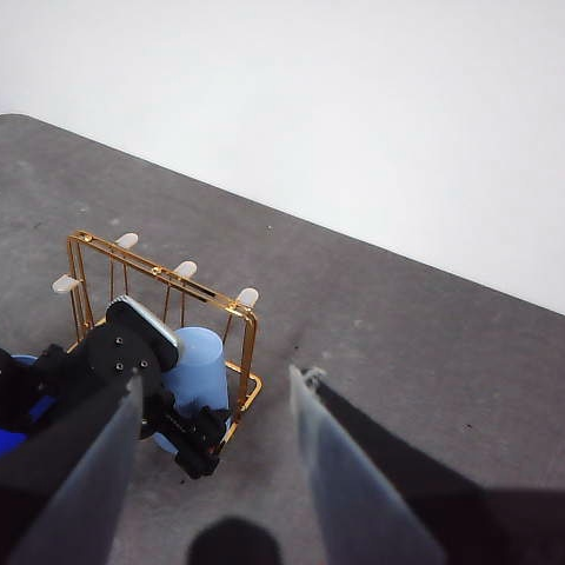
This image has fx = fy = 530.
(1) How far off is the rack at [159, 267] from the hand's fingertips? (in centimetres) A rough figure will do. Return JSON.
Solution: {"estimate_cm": 40}
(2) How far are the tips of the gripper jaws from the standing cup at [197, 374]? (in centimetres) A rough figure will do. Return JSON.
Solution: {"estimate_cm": 35}
